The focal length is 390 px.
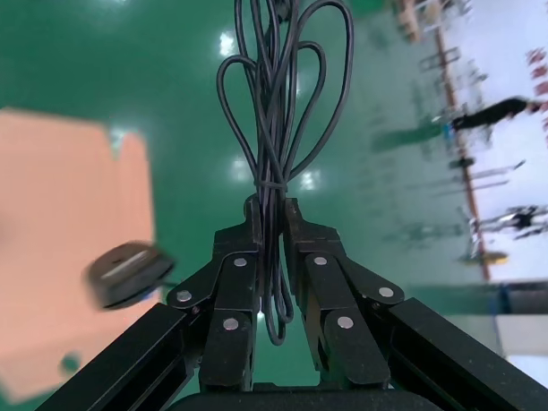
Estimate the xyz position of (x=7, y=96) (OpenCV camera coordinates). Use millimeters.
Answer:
(-336, -138, 468)

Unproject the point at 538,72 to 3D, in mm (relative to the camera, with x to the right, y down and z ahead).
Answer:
(2338, -1182, 3605)

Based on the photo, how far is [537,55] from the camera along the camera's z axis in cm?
360.5

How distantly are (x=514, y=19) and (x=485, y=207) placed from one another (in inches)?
67.68

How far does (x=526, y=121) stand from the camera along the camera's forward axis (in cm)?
365.5

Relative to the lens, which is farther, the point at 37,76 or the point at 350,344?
the point at 37,76

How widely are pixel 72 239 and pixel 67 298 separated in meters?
0.070

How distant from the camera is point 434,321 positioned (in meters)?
0.091

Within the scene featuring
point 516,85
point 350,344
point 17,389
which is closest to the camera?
point 350,344

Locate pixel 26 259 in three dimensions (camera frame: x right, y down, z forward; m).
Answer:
(-0.274, 0.060, 0.411)

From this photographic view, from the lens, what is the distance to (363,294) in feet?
0.332

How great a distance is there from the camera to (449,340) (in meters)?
0.085

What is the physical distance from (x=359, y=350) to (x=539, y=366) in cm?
459.5

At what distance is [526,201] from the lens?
368.6 centimetres

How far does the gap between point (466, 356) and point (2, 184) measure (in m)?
0.468

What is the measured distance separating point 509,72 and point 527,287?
197.8 centimetres

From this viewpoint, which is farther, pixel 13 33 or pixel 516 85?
pixel 516 85

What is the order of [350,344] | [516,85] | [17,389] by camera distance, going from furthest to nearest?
[516,85] > [17,389] > [350,344]

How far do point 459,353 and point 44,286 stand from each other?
0.459 meters

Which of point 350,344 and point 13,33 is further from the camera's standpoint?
point 13,33

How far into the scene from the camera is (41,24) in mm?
528

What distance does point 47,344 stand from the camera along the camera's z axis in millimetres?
420

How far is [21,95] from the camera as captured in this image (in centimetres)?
48.4
